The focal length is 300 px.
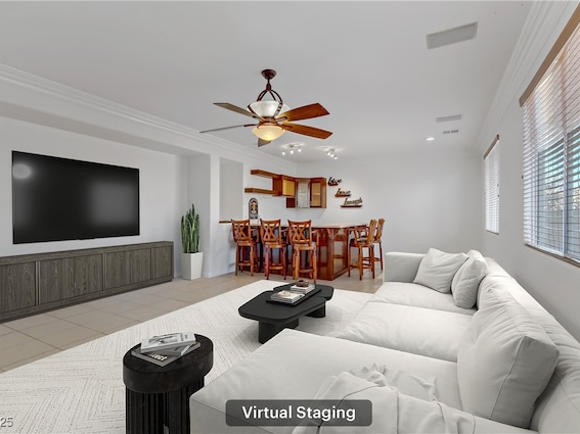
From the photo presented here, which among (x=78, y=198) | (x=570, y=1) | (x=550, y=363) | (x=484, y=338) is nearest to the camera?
(x=550, y=363)

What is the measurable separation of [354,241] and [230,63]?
413cm

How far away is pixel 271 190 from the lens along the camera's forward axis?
758 cm

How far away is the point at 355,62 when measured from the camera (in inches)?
108

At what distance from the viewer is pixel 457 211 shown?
21.8 ft

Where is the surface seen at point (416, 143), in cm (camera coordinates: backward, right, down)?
(-595, 248, -145)

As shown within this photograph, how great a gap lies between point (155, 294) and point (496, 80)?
197 inches

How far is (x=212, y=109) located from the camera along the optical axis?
3925 millimetres

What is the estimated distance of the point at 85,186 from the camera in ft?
13.9

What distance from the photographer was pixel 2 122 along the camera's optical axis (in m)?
3.41

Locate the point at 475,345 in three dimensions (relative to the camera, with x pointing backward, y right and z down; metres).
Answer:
(-1.28, 0.78, 0.54)

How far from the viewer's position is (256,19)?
7.02ft

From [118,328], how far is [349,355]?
2.68 m

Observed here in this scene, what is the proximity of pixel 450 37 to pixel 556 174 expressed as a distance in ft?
4.25

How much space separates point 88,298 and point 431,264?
4.31 meters

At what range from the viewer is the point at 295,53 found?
101 inches

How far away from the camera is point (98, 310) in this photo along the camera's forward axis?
3.62 m

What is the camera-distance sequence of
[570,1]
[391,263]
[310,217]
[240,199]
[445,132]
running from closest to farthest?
[570,1] → [391,263] → [445,132] → [240,199] → [310,217]

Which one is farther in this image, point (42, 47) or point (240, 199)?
point (240, 199)

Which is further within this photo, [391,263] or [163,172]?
[163,172]

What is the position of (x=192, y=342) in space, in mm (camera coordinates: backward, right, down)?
(-1618, -530, 684)

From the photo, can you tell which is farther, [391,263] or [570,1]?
[391,263]

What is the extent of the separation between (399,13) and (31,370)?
376cm
